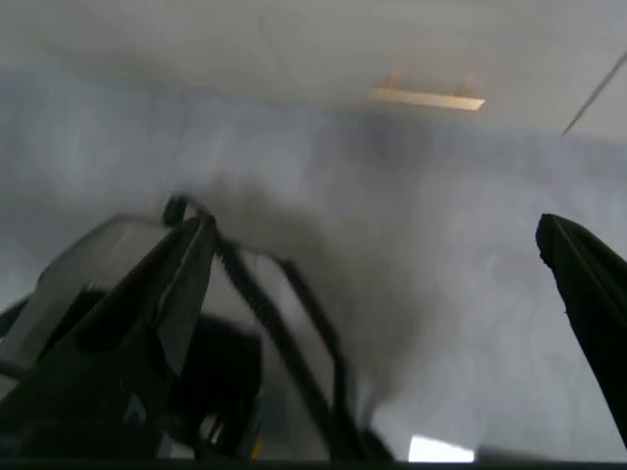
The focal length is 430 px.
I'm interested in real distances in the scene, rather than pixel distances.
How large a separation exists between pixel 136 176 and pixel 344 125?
412 mm

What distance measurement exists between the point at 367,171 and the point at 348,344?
0.29 meters

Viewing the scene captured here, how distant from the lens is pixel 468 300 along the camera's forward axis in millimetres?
658

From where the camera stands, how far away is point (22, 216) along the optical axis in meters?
0.90

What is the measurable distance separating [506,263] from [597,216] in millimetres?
161

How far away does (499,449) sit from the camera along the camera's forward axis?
0.62 meters

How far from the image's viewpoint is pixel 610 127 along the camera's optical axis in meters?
0.60

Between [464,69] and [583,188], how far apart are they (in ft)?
0.98

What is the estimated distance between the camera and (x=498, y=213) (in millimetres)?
670

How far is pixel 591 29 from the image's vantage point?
404 millimetres

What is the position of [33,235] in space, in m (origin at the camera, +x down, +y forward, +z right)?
(0.001, 0.887, -0.551)

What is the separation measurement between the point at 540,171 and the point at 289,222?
426mm

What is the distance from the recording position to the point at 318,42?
0.55m

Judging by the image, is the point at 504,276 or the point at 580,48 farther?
the point at 504,276

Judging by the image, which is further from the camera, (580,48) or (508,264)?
(508,264)

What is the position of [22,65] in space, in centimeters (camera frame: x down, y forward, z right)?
(-34.5, 91.4, -58.9)

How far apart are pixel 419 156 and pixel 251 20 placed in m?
0.34

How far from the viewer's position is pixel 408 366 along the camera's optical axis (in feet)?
2.18

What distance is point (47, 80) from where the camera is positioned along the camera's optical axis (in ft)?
3.10

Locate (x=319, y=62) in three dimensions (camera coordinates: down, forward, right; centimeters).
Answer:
(-24.1, 59.4, 0.9)

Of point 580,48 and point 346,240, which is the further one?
point 346,240
